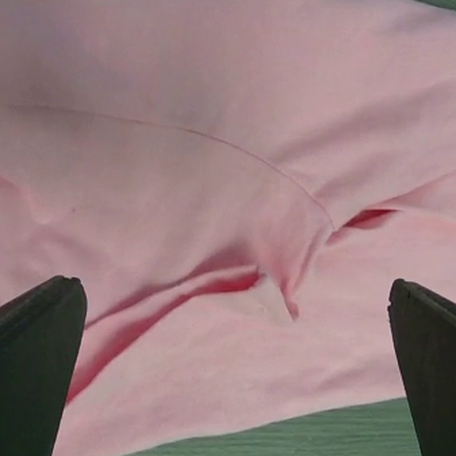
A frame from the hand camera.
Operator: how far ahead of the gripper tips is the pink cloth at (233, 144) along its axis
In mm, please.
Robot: About 92 mm
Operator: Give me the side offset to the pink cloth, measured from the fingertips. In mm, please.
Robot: 2 mm to the left
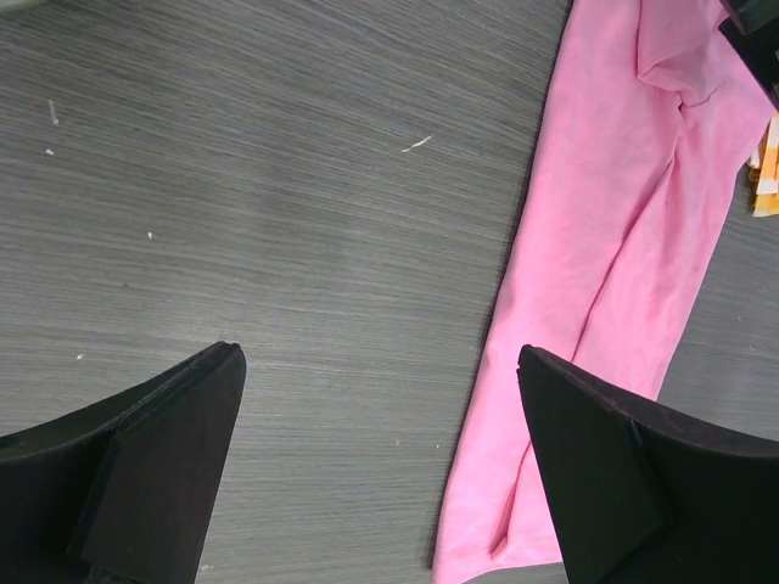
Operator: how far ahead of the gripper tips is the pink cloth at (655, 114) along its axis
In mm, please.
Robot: About 252 mm
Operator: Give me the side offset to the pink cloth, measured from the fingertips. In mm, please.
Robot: 207 mm to the right
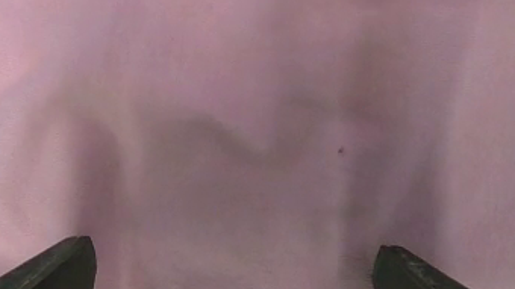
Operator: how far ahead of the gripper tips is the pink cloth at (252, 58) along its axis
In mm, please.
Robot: About 38 mm
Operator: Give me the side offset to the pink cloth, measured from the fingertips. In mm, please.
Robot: 5 mm to the right
